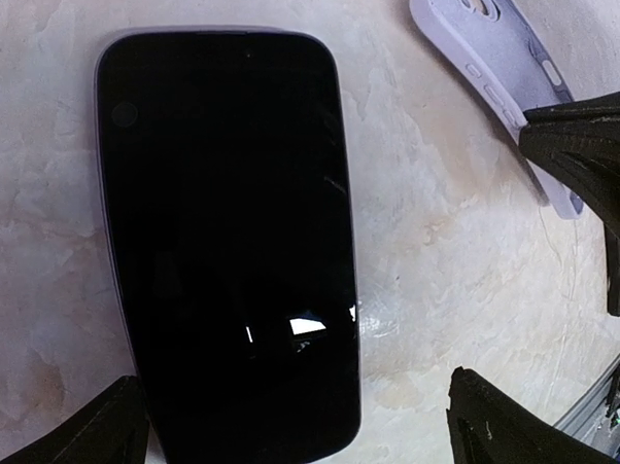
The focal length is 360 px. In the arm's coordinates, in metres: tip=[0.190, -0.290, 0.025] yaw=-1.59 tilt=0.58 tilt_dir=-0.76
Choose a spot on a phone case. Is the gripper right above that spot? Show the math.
Phone case: at (462, 11)
Spot straight below the gripper: (277, 378)
Offset right in the picture ~ 0.095 m
Offset up in the picture ~ 0.144 m
Picture right, in the arm's axes = (cos(yaw), sin(yaw)) = (cos(-1.59), sin(-1.59)) = (-0.019, -1.000)
Picture up, in the arm's axes = (-sin(yaw), cos(yaw)) = (1.000, -0.019)
Move = offset right * picture right + offset up * picture up = 0.095 * (-0.019, -1.000) + 0.144 * (1.000, -0.019) = (0.142, -0.098) m
Target = tip + move = (0.190, -0.290) + (0.142, -0.098) = (0.332, -0.388) m
Length of the move = sqrt(0.142**2 + (-0.098)**2) = 0.173 m
Lined up (within 0.02 m)? 0.173 >= 0.02, so no
